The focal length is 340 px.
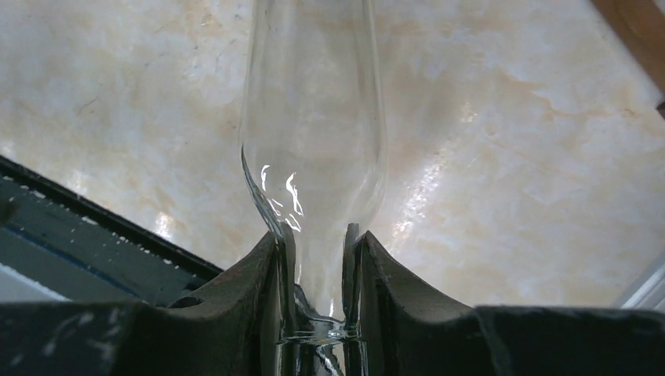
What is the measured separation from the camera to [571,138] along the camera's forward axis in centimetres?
23.4

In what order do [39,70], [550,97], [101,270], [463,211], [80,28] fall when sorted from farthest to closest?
[101,270]
[39,70]
[80,28]
[463,211]
[550,97]

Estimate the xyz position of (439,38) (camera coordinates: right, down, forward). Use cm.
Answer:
(7.4, -10.4, 23.2)

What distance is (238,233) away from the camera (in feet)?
1.044

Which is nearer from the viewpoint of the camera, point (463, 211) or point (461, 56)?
point (461, 56)

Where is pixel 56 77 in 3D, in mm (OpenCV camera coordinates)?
(-254, -104, 308)

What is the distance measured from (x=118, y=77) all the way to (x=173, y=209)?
127 millimetres

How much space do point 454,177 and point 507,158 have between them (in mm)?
39

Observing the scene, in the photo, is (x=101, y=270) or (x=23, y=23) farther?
(x=101, y=270)

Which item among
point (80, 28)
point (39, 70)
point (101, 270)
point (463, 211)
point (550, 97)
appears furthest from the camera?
point (101, 270)

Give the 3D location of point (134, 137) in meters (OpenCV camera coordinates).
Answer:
(-0.183, -0.049, 0.310)

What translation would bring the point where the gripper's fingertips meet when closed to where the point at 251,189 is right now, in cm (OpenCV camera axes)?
(-6.7, -2.1, 14.8)

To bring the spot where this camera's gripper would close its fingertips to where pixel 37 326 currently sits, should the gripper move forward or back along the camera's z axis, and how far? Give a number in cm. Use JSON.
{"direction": "back", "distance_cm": 11.7}

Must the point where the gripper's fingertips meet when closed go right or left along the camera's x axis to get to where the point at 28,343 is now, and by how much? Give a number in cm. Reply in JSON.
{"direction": "left", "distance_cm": 2.4}

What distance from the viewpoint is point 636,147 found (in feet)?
0.746

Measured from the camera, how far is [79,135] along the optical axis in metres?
0.323

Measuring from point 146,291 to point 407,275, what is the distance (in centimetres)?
35.9

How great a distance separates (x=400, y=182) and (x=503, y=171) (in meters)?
0.076

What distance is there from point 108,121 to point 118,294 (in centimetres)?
19.1

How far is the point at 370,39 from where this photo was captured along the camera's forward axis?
0.782ft

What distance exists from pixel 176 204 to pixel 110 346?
31.9cm

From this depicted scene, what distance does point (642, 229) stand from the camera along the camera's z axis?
24.2 centimetres

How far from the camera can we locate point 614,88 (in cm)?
21.9

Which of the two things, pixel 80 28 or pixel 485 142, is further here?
pixel 80 28

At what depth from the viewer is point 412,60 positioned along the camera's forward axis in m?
0.240

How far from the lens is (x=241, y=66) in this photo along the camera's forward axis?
26.8 cm

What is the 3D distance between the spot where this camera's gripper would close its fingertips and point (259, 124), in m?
0.157
